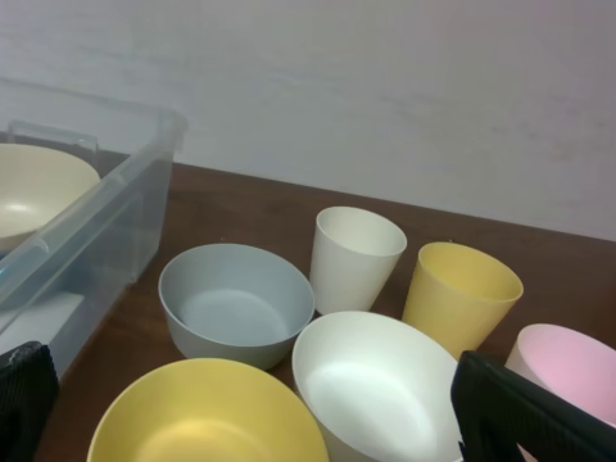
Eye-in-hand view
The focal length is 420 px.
Turn this picture through a half turn: is the yellow bowl located at column 207, row 411 then on the left or right of it? Answer: right
Which word, right or left, makes 'the yellow cup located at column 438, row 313 is not to the ___ of the gripper' false from the camera's view? Answer: right
If this photo were flipped left to right, which half would the yellow cup appear in, right or left? Answer: left
